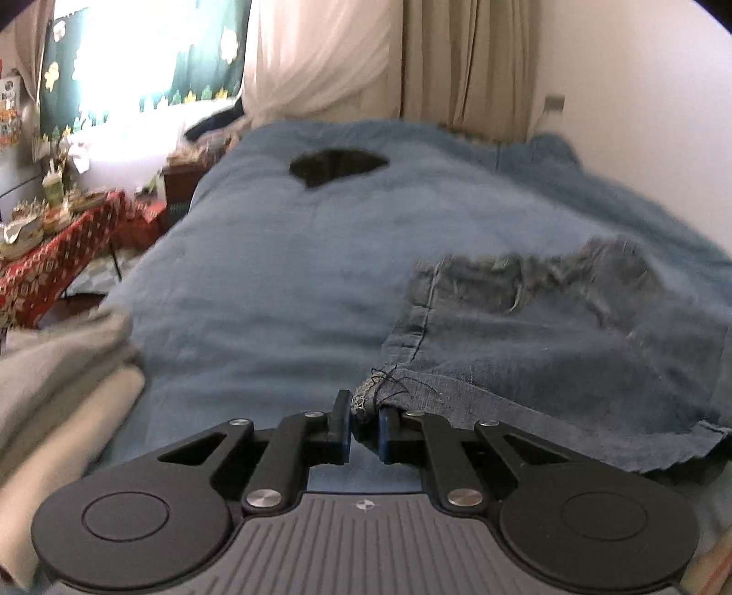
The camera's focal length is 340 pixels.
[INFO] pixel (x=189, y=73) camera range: 133.4 centimeters
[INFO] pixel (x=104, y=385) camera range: 19.9 centimeters
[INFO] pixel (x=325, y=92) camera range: 149.5 centimeters
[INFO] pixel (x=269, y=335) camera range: 32.1 centimeters
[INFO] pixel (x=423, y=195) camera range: 76.2 centimeters
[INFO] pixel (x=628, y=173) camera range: 102.8 centimeters
